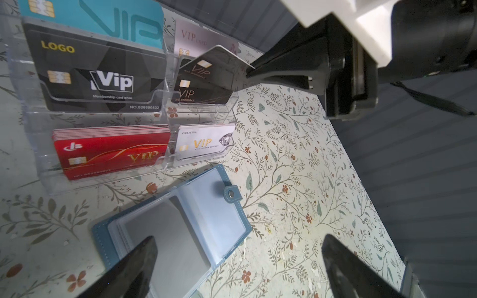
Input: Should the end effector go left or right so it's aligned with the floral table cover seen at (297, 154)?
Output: right
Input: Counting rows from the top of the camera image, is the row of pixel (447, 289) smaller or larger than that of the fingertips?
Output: larger
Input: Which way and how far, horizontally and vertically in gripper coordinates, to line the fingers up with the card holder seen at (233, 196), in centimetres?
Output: 0.4 cm to the left, then 6.9 cm down
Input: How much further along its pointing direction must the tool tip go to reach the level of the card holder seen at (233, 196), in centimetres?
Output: approx. 11.7 cm
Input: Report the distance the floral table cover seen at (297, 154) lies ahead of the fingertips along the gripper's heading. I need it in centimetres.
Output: approx. 30.0 cm
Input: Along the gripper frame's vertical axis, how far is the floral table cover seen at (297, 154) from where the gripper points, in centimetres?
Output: 10.8 cm down
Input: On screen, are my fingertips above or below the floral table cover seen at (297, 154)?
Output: below
